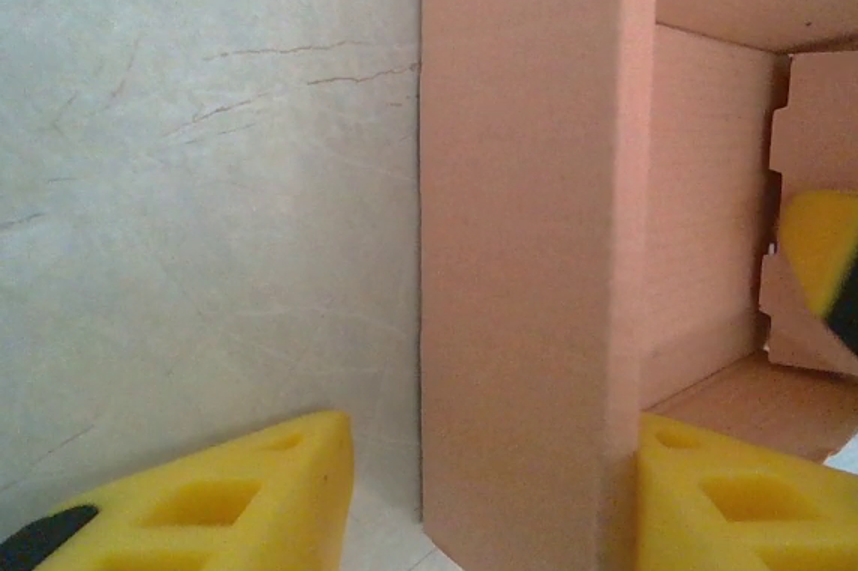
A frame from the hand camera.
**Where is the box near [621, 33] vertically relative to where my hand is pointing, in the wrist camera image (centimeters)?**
up: 6.3 centimetres

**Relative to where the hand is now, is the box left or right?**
right

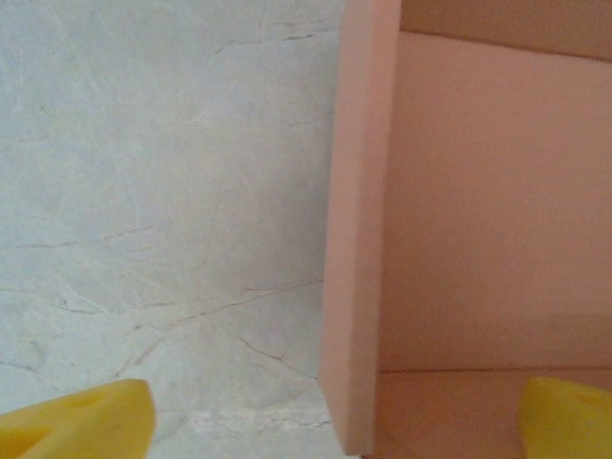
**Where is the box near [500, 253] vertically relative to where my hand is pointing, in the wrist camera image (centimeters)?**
up: 1.0 centimetres

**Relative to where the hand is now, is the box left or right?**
right

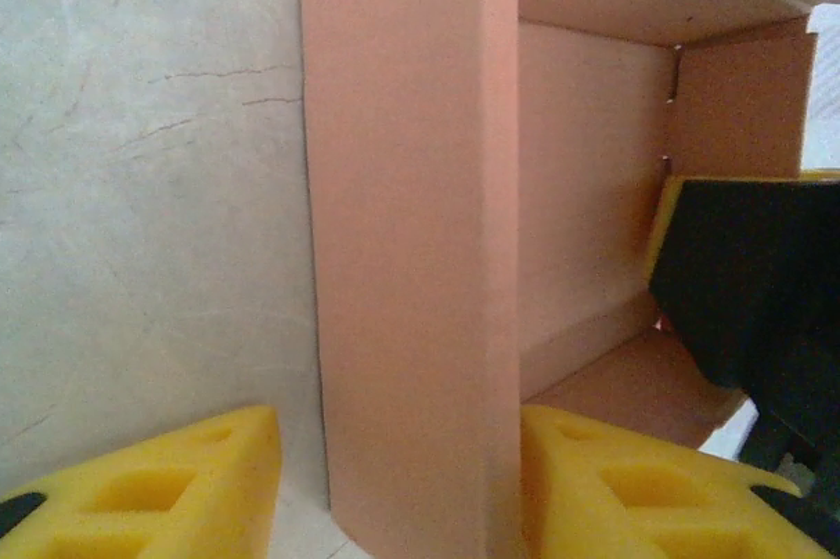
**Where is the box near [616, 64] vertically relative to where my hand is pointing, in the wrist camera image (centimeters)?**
up: 4.7 centimetres

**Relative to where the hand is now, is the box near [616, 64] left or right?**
right

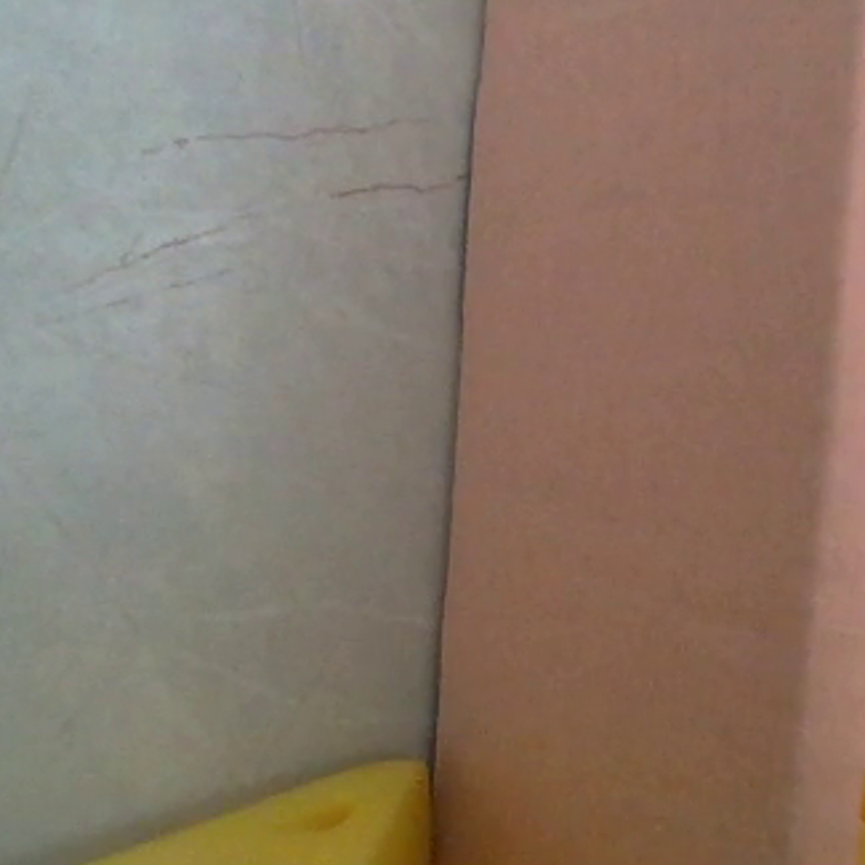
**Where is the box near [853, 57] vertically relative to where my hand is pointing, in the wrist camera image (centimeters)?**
up: 6.5 centimetres

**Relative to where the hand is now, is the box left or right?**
right

